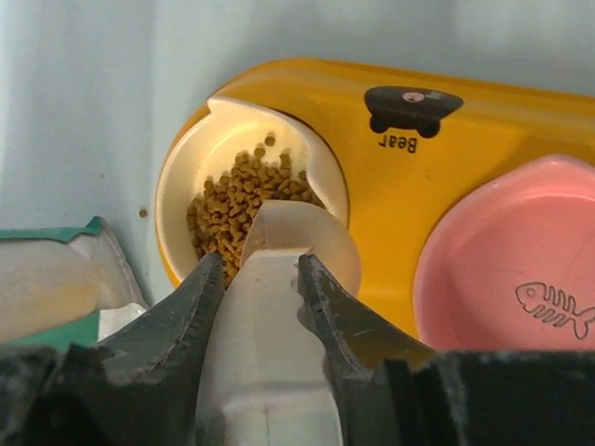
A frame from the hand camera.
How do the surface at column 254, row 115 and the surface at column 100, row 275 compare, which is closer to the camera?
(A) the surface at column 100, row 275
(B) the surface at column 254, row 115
B
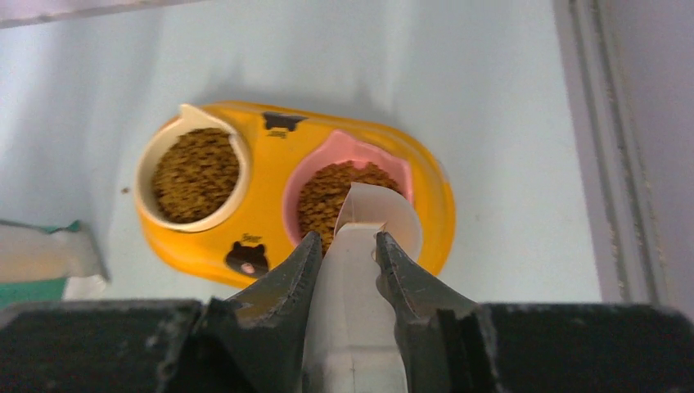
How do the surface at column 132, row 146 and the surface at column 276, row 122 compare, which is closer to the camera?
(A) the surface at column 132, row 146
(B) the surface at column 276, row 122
B
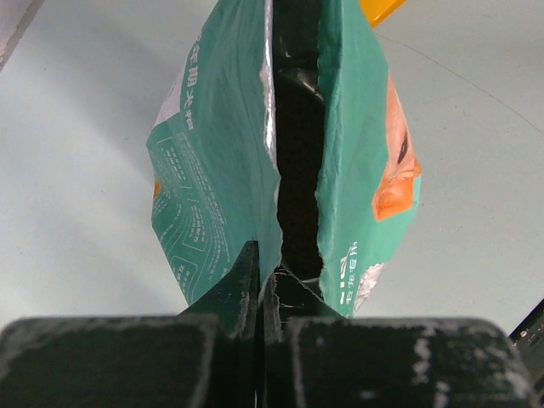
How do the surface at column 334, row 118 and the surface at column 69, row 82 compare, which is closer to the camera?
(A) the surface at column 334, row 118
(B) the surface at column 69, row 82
A
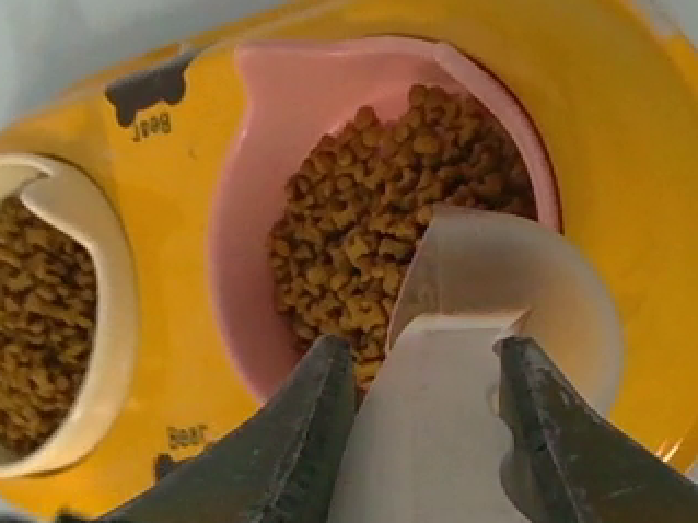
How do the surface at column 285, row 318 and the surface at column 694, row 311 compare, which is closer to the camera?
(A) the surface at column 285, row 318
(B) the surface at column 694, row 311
B
